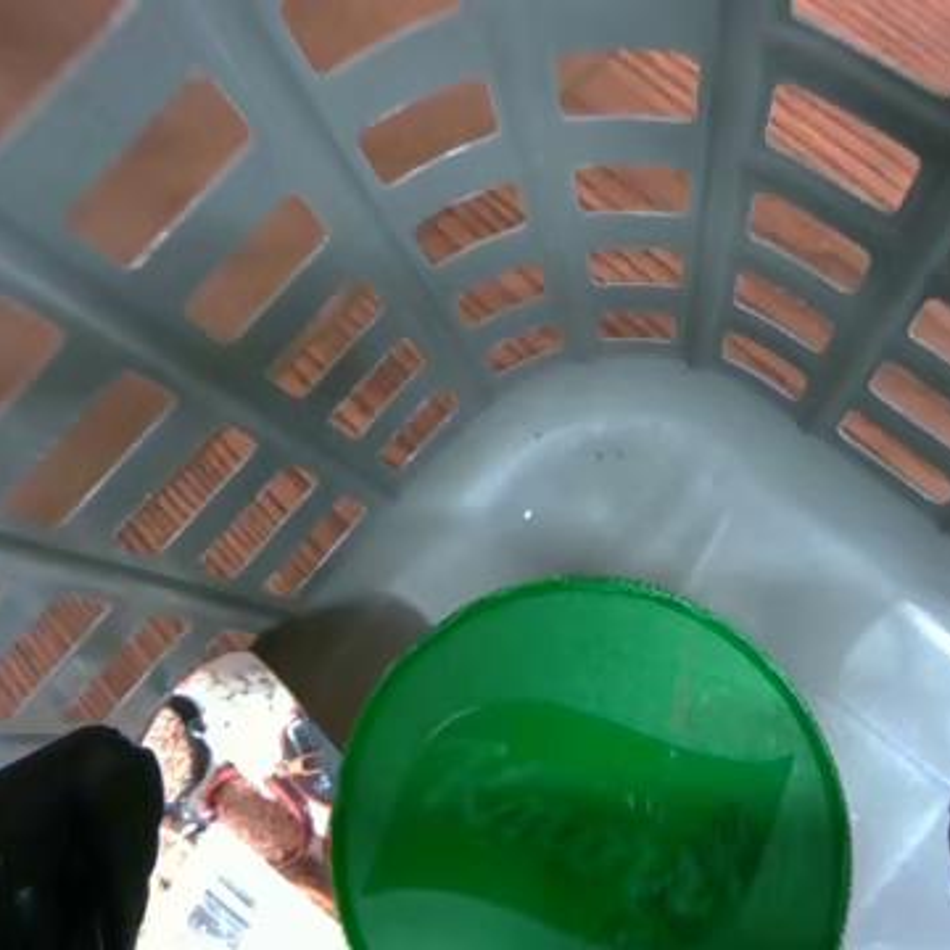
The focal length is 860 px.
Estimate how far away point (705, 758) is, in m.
0.107
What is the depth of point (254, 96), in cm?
9.7
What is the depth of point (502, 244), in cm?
14.5
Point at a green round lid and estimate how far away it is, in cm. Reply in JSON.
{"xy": [592, 803], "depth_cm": 10.8}
